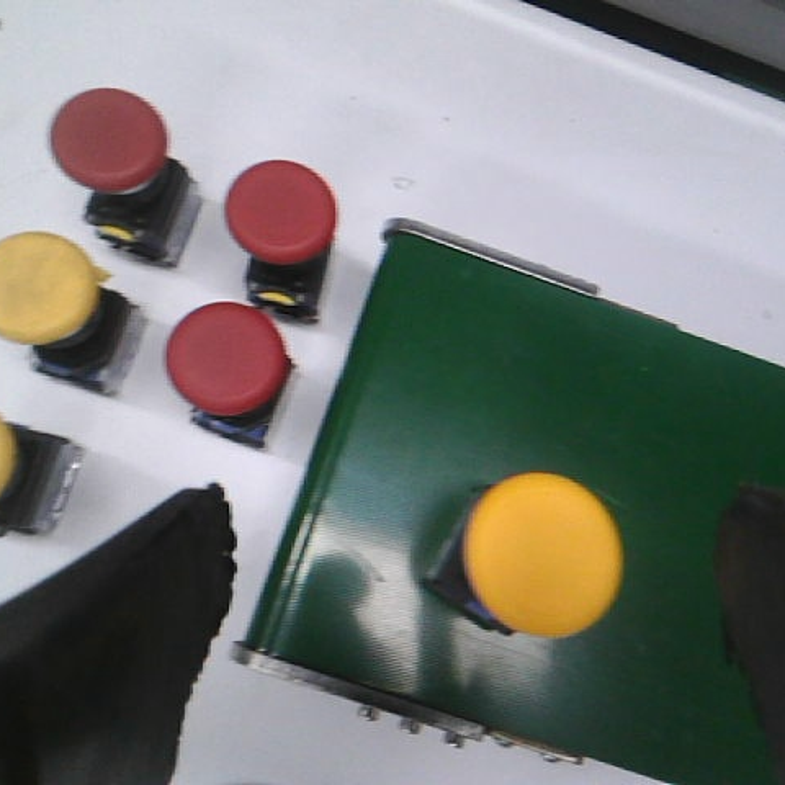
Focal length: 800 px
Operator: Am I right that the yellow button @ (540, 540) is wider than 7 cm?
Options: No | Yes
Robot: No
